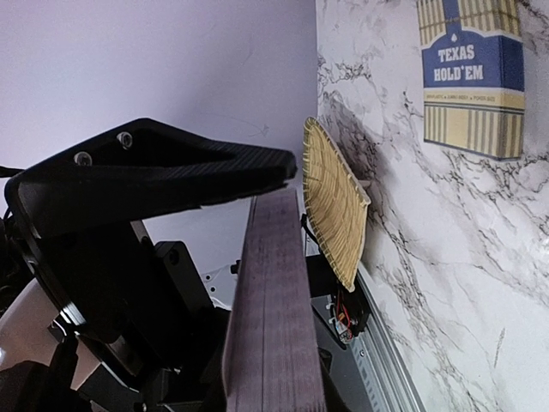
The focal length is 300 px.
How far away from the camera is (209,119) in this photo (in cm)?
49.4

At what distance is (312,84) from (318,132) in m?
0.165

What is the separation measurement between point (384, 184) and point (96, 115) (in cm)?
48.4

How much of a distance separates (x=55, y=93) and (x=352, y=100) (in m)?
0.503

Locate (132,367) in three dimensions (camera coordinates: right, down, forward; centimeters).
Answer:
(-6.5, 7.9, 11.7)

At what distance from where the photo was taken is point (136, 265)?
118 mm

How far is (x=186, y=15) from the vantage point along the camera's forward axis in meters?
0.390

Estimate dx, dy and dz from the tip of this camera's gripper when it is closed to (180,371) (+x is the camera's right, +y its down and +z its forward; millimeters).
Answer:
(-45, 32, 35)

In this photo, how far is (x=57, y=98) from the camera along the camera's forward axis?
1.396 ft

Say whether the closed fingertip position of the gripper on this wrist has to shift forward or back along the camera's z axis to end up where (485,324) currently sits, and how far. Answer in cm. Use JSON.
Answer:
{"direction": "forward", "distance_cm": 4.3}

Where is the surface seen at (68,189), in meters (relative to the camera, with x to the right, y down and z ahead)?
(-0.052, -0.004, 0.065)

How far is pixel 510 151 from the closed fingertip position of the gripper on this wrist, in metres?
0.136

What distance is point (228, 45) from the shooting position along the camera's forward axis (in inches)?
16.81

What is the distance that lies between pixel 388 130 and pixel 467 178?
0.354 feet

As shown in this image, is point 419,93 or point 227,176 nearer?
point 227,176

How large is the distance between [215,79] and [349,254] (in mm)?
346

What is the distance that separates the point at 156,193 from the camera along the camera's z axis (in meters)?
0.068

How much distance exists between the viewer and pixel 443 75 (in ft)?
0.436

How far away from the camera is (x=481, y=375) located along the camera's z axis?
0.133m

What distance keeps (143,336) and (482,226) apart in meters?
0.188

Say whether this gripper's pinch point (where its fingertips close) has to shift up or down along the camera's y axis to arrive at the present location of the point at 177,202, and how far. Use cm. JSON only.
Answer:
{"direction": "up", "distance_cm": 5.2}

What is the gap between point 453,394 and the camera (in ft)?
0.518

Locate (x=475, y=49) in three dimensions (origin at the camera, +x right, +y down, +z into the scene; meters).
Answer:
(0.100, -0.074, 0.104)

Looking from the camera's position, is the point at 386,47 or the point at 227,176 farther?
the point at 386,47

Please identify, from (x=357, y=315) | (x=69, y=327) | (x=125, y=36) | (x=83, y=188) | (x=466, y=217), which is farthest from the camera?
(x=125, y=36)

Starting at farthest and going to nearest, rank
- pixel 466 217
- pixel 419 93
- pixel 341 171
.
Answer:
pixel 341 171 > pixel 419 93 > pixel 466 217
